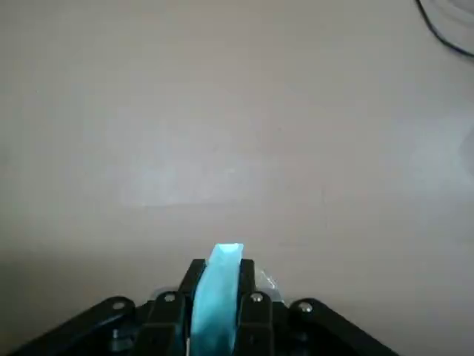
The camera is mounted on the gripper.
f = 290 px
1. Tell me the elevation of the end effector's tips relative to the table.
278 millimetres
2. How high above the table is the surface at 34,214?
0 millimetres
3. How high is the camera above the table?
440 millimetres
